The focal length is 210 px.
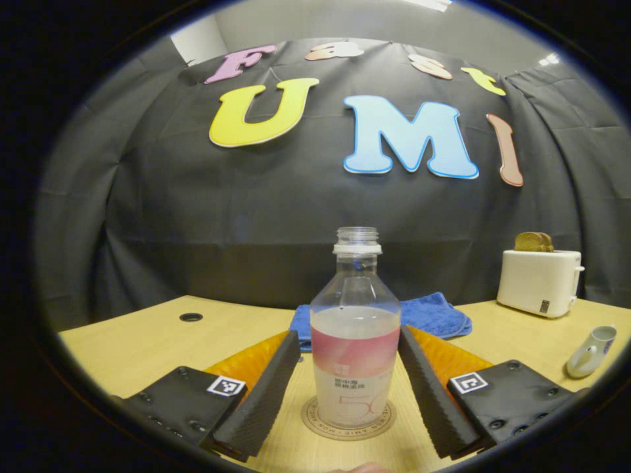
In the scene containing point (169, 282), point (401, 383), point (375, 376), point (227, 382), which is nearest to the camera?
point (227, 382)

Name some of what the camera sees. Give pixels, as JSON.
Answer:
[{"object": "water bottle", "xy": [355, 341]}]

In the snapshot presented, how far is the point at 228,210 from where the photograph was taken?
52.3cm

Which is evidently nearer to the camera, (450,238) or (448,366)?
(448,366)

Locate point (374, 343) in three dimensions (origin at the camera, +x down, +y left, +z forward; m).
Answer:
(0.073, -0.033, 0.107)

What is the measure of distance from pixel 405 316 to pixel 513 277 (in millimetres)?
326

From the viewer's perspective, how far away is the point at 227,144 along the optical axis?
20.65 inches

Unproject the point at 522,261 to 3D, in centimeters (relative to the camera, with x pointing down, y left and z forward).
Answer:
(6.6, -49.5, 31.9)

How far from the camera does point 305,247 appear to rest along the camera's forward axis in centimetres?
50.1

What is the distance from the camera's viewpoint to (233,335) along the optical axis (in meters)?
0.35

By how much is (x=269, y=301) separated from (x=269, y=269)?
0.331ft

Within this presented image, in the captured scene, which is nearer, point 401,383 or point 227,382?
point 227,382

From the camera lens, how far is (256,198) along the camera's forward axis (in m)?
0.51

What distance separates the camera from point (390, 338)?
0.366 ft

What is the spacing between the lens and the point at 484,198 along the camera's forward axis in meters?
0.43

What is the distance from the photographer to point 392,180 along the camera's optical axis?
18.48 inches

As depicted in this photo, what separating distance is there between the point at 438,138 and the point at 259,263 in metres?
0.62

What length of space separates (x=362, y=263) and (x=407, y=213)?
39.0 centimetres
